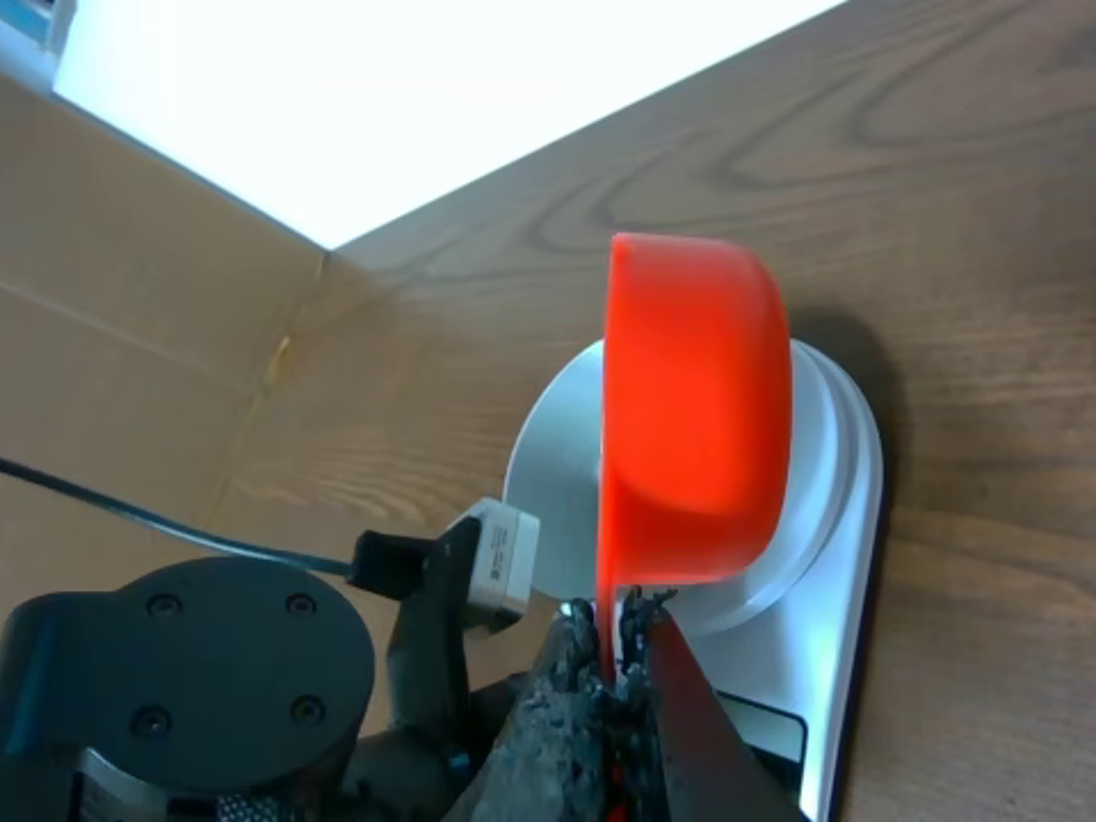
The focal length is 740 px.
> If the scale near (768, 624) were slid sideways to the nearer side edge of the photo, which edge would it reach, left or right?
right
> Is a right pan the correct fix for the scale near (768, 624) being off-centre?
yes
